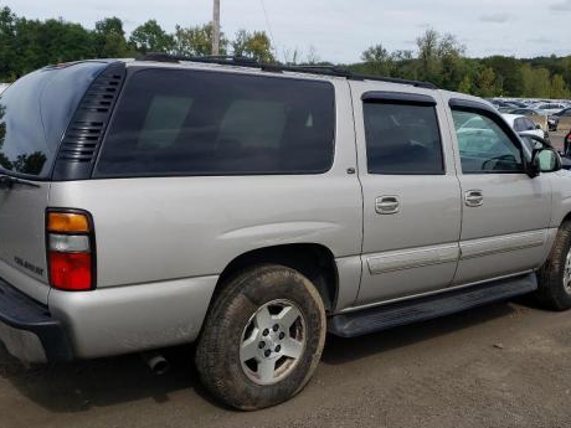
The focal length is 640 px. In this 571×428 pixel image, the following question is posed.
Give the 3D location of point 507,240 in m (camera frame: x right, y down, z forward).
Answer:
(1.71, 0.20, 5.00)

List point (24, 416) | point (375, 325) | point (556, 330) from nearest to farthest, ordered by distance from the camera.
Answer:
point (24, 416)
point (375, 325)
point (556, 330)

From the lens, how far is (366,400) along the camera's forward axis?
12.8ft

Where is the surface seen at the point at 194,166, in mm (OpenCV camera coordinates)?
(-467, -241, 3264)

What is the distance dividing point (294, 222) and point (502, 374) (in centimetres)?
196

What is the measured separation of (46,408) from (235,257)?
4.66 ft

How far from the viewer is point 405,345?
4867 mm

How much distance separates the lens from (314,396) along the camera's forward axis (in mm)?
3906

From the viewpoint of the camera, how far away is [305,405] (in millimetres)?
3780

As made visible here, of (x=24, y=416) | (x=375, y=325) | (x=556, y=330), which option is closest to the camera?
(x=24, y=416)

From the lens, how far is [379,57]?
57.9 metres

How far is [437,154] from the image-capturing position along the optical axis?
452 cm

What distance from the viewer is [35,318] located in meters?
2.99

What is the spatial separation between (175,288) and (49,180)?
0.79 metres

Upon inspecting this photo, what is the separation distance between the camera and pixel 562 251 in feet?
18.6

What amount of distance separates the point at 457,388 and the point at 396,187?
1.35m

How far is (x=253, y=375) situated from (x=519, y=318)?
10.1 feet

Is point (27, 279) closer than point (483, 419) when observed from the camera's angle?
Yes

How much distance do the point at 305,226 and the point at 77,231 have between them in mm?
1305

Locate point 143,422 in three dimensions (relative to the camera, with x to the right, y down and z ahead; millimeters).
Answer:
(-786, 1154, 3494)

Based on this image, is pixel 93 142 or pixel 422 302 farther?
pixel 422 302

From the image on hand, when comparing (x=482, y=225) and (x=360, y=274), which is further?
(x=482, y=225)

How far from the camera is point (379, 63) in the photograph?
56641mm
